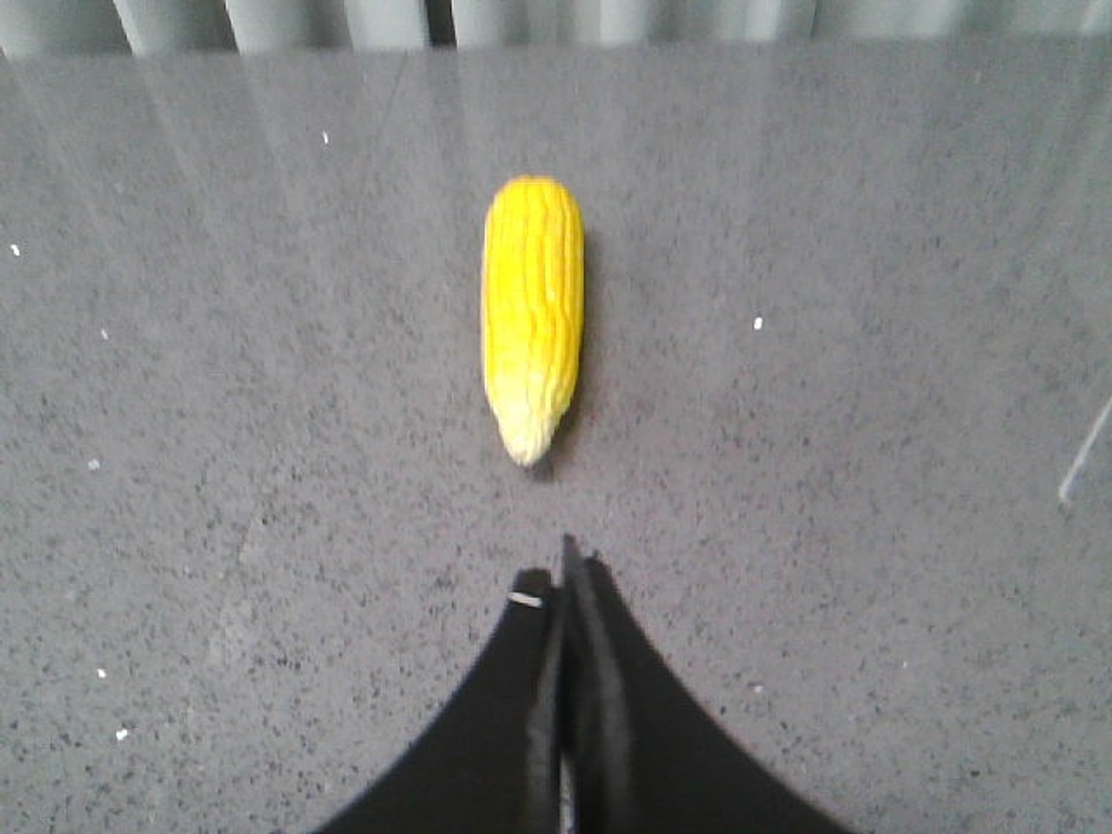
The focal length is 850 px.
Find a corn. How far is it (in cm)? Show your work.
Pixel: (534, 226)
Edge pixels: (482, 320), (581, 320)
Size in the image = 581 - 482 = 99 px
Actual size ≈ 4.5 cm
Distance from the camera = focal length · actual size / size in the image = 850 · 4.5 / 99 = 38.6 cm
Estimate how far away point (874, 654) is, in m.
0.308
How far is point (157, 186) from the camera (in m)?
0.538
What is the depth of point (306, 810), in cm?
27.8
